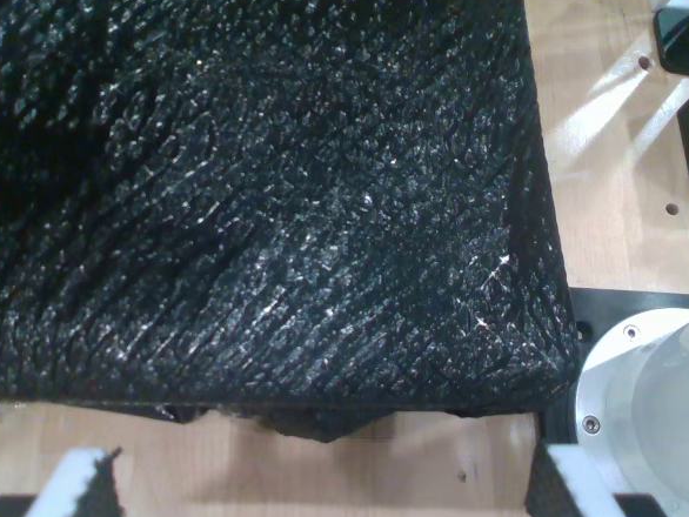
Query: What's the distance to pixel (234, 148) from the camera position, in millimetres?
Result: 290
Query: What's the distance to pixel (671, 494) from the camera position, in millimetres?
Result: 302
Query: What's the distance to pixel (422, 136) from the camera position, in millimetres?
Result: 304
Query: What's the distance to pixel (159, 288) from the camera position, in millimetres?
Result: 261
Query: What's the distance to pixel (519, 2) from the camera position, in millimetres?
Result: 349
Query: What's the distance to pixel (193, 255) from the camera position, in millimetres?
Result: 268
